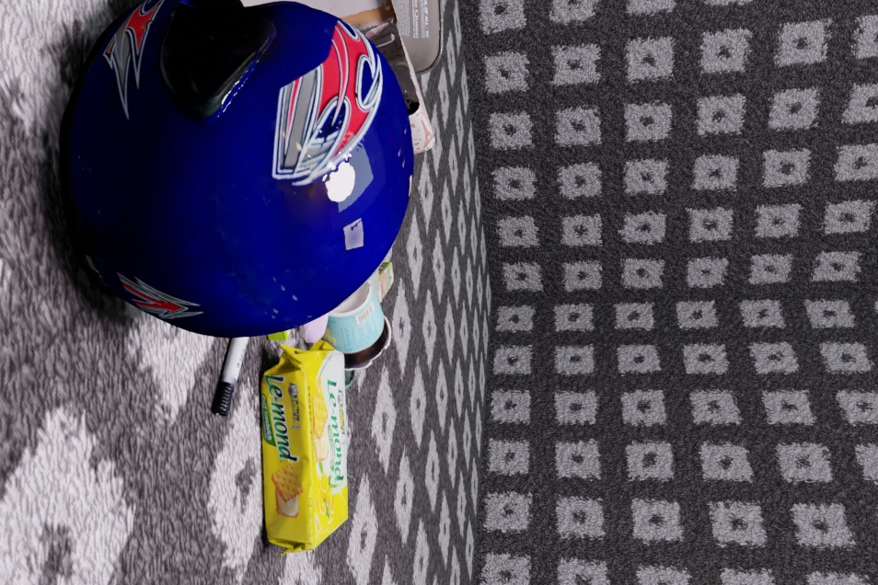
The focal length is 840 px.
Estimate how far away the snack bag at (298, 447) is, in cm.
101.8
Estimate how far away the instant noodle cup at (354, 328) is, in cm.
111.6
